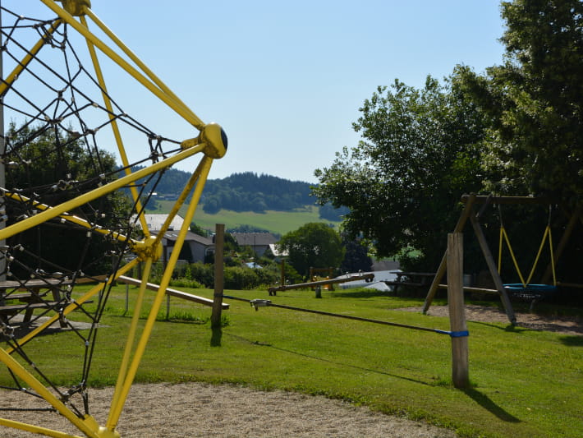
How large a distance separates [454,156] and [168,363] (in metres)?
19.0

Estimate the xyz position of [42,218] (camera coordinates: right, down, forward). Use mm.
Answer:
(-1209, -4, 2928)

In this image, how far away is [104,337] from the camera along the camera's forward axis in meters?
9.27

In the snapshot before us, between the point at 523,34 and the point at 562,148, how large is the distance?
120 inches

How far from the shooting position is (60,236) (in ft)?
92.8

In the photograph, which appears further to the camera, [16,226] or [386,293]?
[386,293]

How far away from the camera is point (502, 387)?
696 cm

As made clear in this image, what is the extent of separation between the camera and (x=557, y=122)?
526 inches

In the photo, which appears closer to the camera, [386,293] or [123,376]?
[123,376]

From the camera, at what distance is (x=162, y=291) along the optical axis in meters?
3.60

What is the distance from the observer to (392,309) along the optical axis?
15.7 metres

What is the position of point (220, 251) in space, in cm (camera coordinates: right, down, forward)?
(-125, 56, 1061)

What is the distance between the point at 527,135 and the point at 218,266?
8.16 meters

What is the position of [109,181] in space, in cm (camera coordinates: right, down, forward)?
(-122, -25, 403)

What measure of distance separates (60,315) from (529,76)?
46.5ft

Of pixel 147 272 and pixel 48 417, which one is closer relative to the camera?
pixel 147 272

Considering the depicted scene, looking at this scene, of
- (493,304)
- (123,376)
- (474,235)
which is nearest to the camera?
(123,376)

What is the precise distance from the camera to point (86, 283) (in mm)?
23000

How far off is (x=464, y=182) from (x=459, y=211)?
1.13 metres

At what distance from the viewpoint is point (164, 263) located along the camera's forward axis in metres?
30.9

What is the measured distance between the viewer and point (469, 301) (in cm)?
1828

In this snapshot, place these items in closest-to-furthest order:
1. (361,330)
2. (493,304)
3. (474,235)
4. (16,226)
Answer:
1. (16,226)
2. (361,330)
3. (493,304)
4. (474,235)

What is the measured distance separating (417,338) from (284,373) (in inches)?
155
